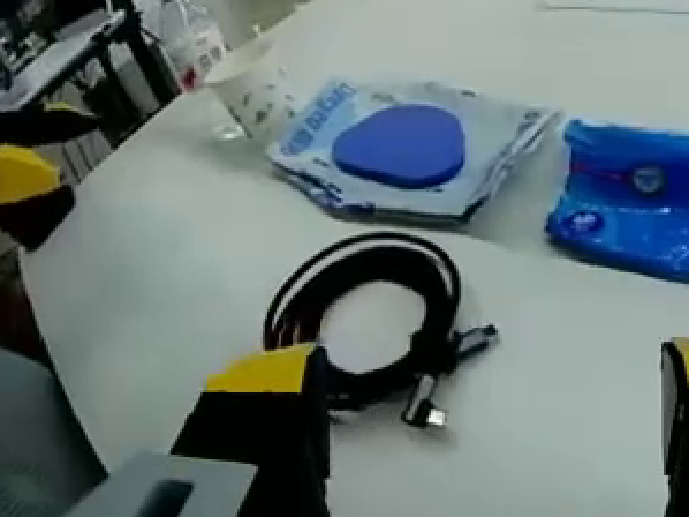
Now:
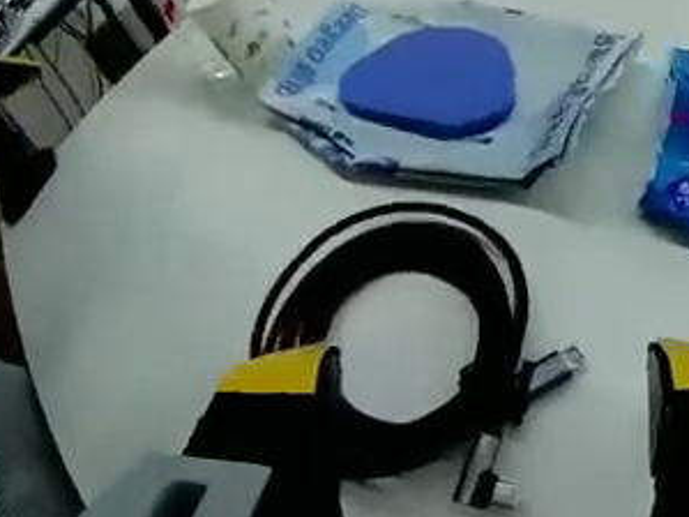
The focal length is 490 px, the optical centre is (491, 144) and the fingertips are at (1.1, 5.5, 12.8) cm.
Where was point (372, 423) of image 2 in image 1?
[340, 375]
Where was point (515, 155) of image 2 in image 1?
[459, 199]
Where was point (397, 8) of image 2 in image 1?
[377, 88]
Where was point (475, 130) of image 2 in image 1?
[432, 182]
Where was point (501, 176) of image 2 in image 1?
[447, 213]
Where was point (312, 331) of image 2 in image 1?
[305, 327]
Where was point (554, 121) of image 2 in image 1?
[487, 174]
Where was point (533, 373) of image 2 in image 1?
[461, 340]
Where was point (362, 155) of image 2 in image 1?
[348, 200]
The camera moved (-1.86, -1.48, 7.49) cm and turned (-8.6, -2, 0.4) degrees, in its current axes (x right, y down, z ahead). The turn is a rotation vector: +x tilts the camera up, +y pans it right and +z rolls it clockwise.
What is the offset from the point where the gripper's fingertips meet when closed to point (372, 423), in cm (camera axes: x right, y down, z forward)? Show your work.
Same point in image 1: (340, 375)
Lens distortion: large, but it mostly cancels out here
With the camera's turn undone = (340, 375) rotated by (8.6, 2, -0.4) degrees = (368, 290)
Parallax in y = 290 − 423 = -133 px
Pixels from centre = 290 − 144 = 146 px
Depth = (focal length × move down − pixels from centre × move ahead) / parallax = (490 × (-1.48) − 146 × 7.49) / (-133) = (-725.2 − 1093.54) / (-133) = -1818.74 / (-133) = 13.7 cm
Right of the camera ≈ -3.9 cm
Down from the camera ≈ 9.1 cm
Offset = (right, down, depth) − fingertips = (-3.9, 9.1, 13.7) − (1.1, 5.5, 12.8) = (-5.0, 3.6, 0.9) cm
Would closing now pinch that exact spot? no
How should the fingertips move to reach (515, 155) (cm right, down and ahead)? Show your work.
Same point in image 1: (459, 199)
Lens distortion: small
With the camera's turn undone = (459, 199) rotated by (8.6, 2, -0.4) degrees = (476, 125)
Parallax in x = 476 − 515 = -39 px
Pixels from centre = 476 − 491 = -15 px
Depth = (focal length × move right − pixels from centre × move ahead) / parallax = (490 × (-1.86) − (-15) × 7.49) / (-39) = (-911.4 − (-112.35)) / (-39) = -799.05 / (-39) = 20.5 cm
Right of the camera = (x − centre x) × depth / focal length = (515 − 491) × 20.5 / 490 = 1.0 cm
Down from the camera = (y − centre y) × depth / focal length = (155 − 144) × 20.5 / 490 = 0.5 cm
Offset = (right, down, depth) − fingertips = (1.0, 0.5, 20.5) − (1.1, 5.5, 12.8) = (-0.1, -5.0, 7.7) cm
Would closing now pinch that exact spot? no
